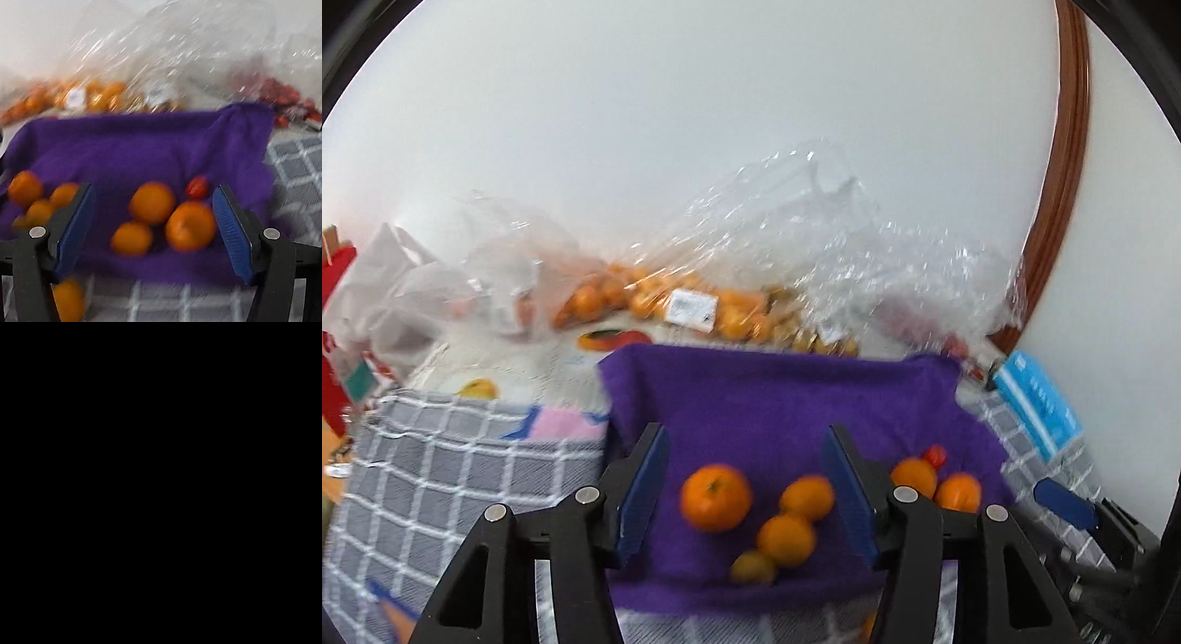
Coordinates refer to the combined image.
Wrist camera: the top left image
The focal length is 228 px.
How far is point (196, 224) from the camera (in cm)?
17.1
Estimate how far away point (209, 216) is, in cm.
17.5
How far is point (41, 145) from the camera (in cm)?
33.3
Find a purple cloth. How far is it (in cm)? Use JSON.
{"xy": [136, 151], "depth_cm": 30.2}
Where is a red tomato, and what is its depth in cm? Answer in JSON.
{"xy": [196, 187], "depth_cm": 22.0}
